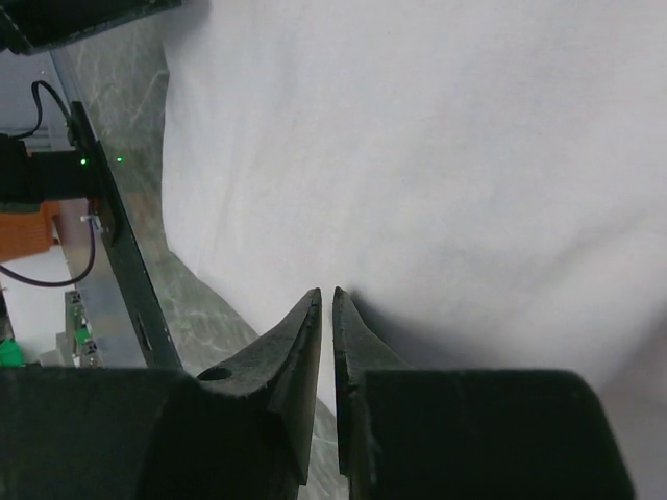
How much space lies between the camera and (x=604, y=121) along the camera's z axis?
3.34 inches

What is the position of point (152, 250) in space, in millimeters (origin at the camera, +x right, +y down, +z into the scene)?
(-202, 3, 436)

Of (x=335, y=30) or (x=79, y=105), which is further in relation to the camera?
(x=79, y=105)

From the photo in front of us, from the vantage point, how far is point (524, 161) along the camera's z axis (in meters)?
0.100

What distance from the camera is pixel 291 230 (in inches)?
6.92

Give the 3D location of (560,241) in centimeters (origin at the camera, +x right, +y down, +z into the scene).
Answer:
(5.2, -0.2, 9.6)

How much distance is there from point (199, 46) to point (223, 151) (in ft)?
0.203

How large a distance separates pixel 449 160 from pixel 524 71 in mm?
29

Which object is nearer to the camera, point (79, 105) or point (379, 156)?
point (379, 156)

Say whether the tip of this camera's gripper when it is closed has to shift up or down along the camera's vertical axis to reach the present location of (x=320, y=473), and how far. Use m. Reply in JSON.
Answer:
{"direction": "down", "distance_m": 0.019}

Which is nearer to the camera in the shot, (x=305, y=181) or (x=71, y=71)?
(x=305, y=181)

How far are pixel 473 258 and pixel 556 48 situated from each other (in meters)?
0.054

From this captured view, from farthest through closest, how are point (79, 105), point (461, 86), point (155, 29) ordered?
point (79, 105) > point (155, 29) > point (461, 86)

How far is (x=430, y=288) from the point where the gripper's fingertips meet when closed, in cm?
4.0

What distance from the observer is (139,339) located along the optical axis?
0.548m

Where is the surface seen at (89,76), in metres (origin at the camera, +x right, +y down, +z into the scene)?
(-0.308, -0.208, 0.494)

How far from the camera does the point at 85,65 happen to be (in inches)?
19.54

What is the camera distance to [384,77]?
5.22 inches

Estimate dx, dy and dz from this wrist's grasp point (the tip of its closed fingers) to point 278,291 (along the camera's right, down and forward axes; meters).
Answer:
(-0.023, 0.001, 0.037)

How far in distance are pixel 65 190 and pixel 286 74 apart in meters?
0.461

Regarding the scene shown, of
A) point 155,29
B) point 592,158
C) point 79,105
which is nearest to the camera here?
point 592,158

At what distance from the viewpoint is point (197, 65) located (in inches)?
8.89

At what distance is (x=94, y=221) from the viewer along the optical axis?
586mm

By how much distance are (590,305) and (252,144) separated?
0.153 metres

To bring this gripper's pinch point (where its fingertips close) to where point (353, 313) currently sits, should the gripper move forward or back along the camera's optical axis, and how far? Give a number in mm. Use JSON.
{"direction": "back", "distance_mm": 32}

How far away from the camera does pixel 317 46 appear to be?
153 mm
